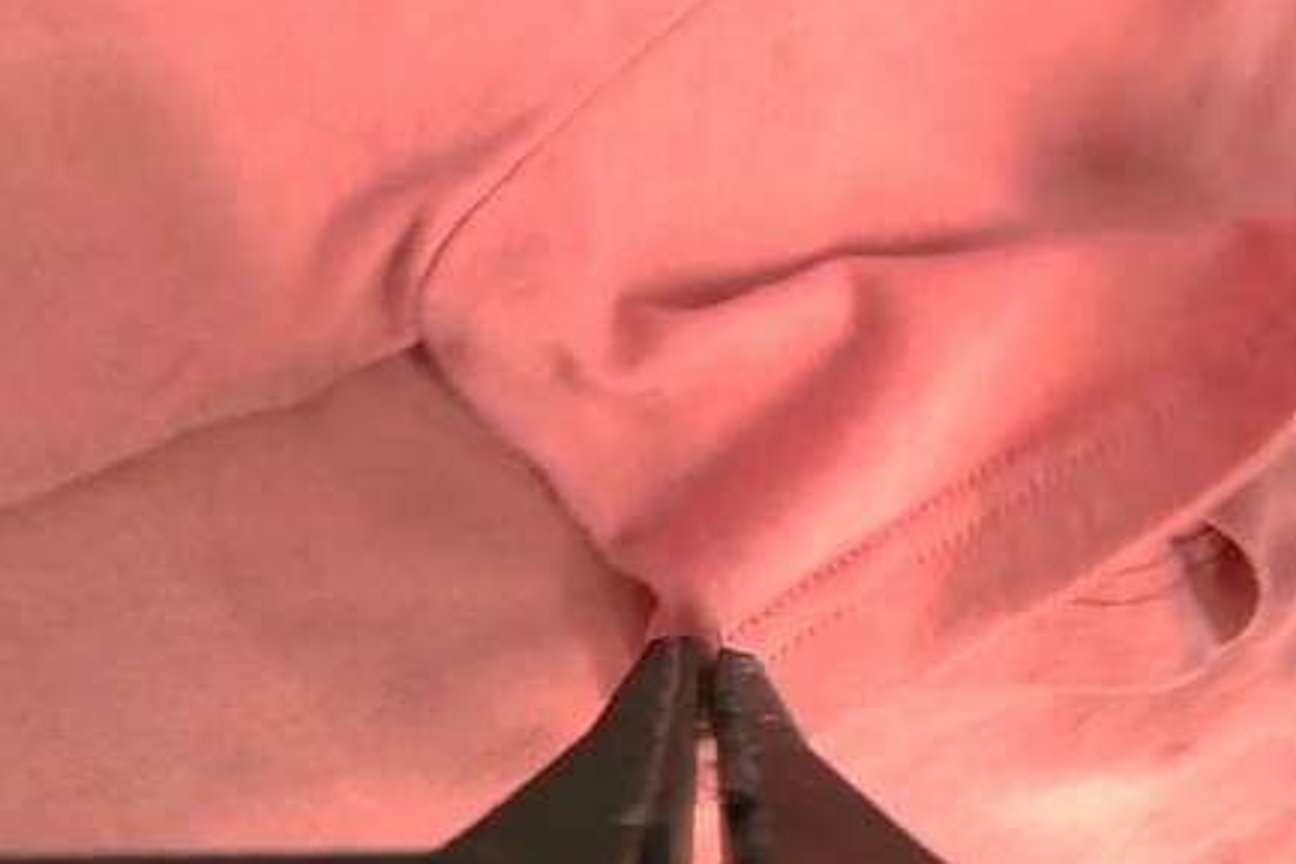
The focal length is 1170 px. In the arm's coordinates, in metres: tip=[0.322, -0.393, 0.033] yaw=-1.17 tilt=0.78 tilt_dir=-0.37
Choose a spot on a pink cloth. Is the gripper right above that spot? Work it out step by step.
Pink cloth: at (379, 259)
Spot straight below the gripper: (688, 666)
Error right in the image: about -0.036 m
Error up in the image: about 0.054 m
Image right, in the arm's axes = (cos(yaw), sin(yaw)) = (cos(-1.17), sin(-1.17)) = (0.390, -0.921)
Image up, in the arm's axes = (-sin(yaw), cos(yaw)) = (0.921, 0.390)
Move = error right * image right + error up * image up = -0.036 * (0.390, -0.921) + 0.054 * (0.921, 0.390) = (0.036, 0.054) m
Goal = tip + move = (0.322, -0.393) + (0.036, 0.054) = (0.358, -0.339) m
Length of the move = sqrt(0.036^2 + 0.054^2) = 0.065 m
Lined up (within 0.02 m)? 0.065 >= 0.02, so no
